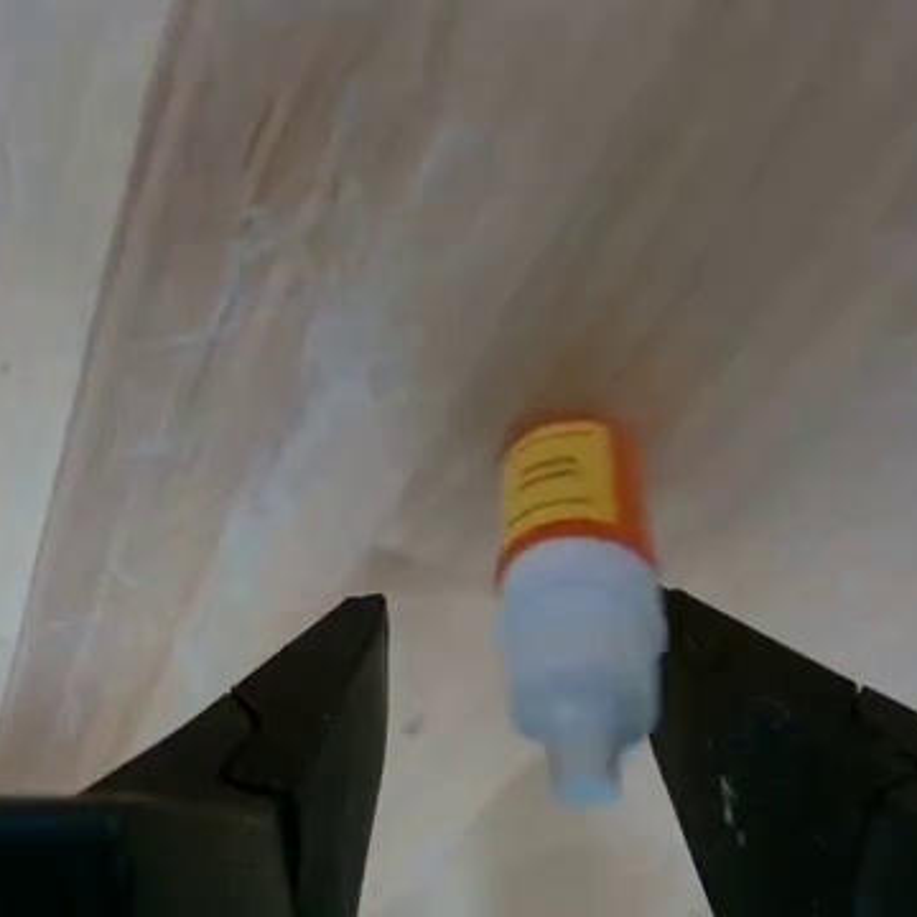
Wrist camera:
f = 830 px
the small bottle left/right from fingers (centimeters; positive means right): 0.6
